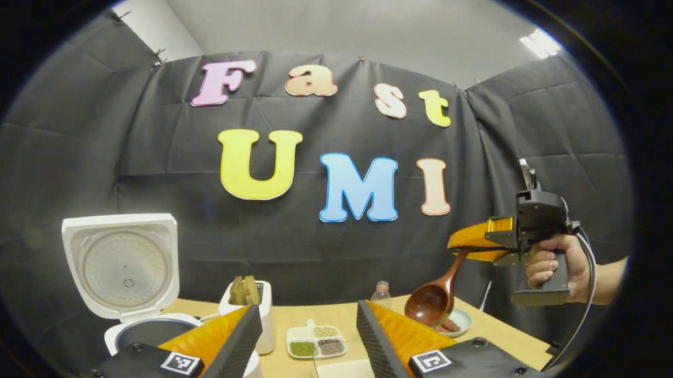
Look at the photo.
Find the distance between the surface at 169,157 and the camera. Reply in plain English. The z-distance from the camera to the surface at 169,157 is 0.749 m.
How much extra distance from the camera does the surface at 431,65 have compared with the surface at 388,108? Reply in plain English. From the camera, the surface at 431,65 is more distant than the surface at 388,108 by 0.300 m.
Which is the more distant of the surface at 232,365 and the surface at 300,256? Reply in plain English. Between the surface at 232,365 and the surface at 300,256, the object deeper in the scene is the surface at 300,256.
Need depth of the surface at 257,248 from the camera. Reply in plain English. The surface at 257,248 is at a depth of 0.815 m.
